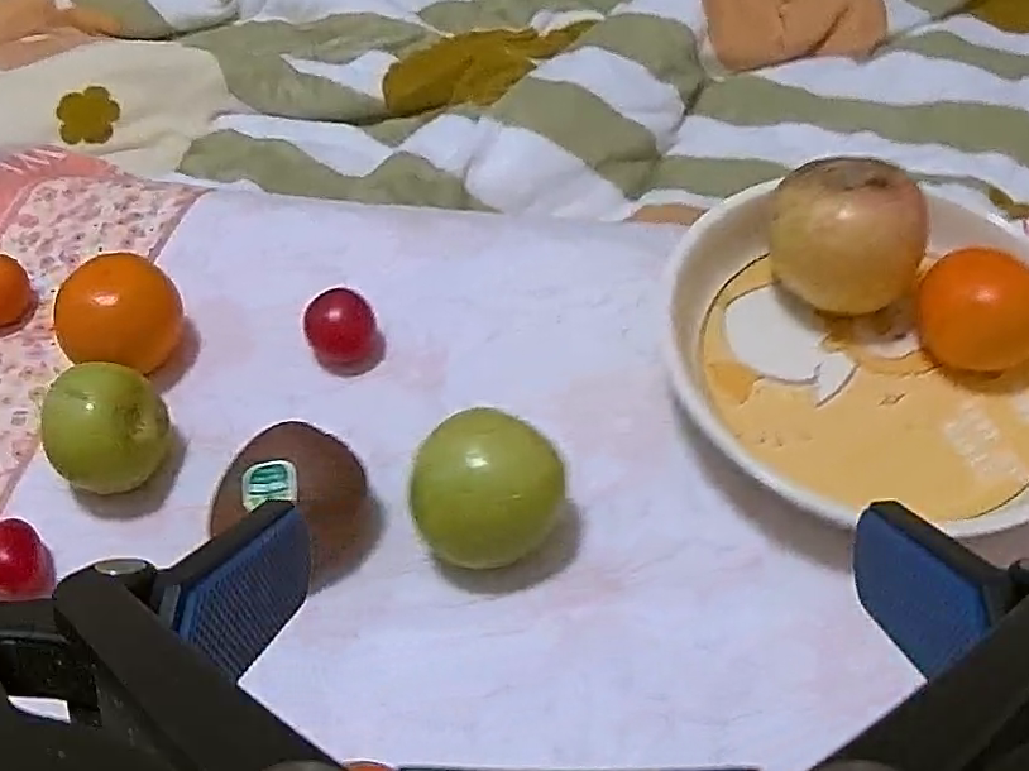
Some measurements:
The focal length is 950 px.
[request] The yellow apple lands on which side, right or left, if the image is flipped top-to-bottom?
[reply] right
[request] If the image were cropped to keep only x < width / 2, would the yellow apple be cut out?
[reply] yes
